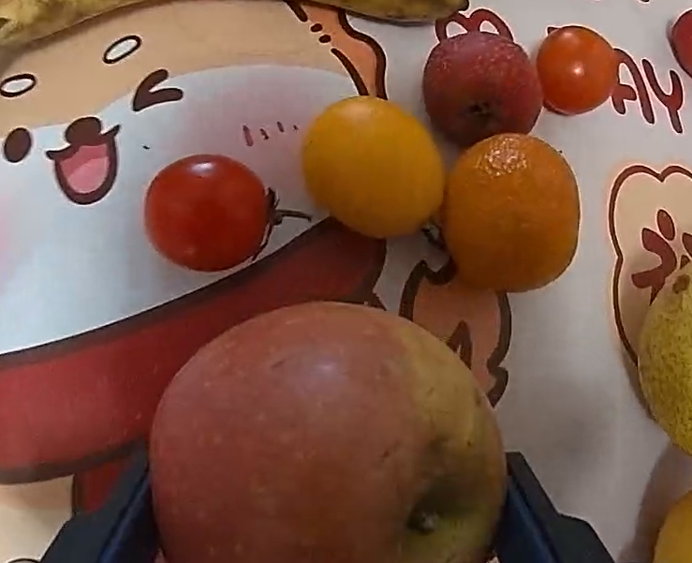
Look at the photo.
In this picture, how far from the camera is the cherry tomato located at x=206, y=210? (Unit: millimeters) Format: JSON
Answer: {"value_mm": 121}
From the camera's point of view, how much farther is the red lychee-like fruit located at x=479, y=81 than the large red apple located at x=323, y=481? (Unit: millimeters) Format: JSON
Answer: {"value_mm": 66}
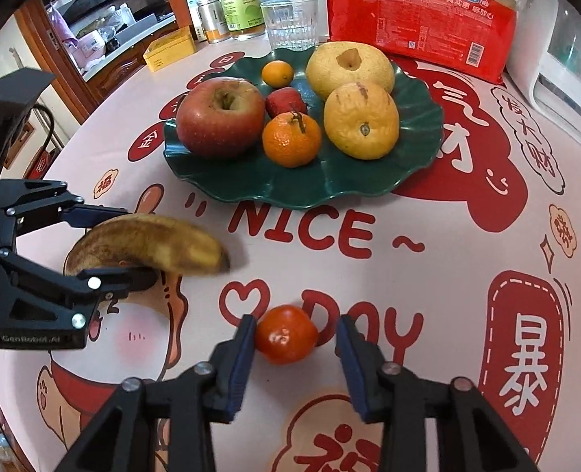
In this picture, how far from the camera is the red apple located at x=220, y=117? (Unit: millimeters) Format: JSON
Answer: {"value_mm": 142}
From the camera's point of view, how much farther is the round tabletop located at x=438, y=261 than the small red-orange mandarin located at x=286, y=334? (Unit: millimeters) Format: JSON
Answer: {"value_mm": 28}
